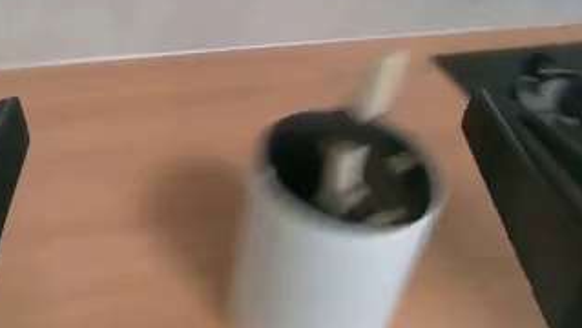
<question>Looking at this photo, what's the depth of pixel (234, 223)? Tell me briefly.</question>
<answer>The depth of pixel (234, 223) is 0.663 metres.</answer>
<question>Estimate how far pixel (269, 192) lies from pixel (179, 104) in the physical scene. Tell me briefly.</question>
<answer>Going straight from pixel (179, 104) to pixel (269, 192) covers 0.417 metres.</answer>
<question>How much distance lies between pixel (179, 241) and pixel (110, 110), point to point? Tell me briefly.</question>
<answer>The segment joining pixel (179, 241) and pixel (110, 110) has a length of 0.246 metres.</answer>
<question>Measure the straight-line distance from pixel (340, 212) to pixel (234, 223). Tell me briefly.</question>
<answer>The segment joining pixel (340, 212) and pixel (234, 223) has a length of 0.223 metres.</answer>
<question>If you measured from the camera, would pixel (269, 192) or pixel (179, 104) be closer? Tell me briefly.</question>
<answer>Weighing pixel (269, 192) against pixel (179, 104) for camera distance, the nearer is pixel (269, 192).</answer>
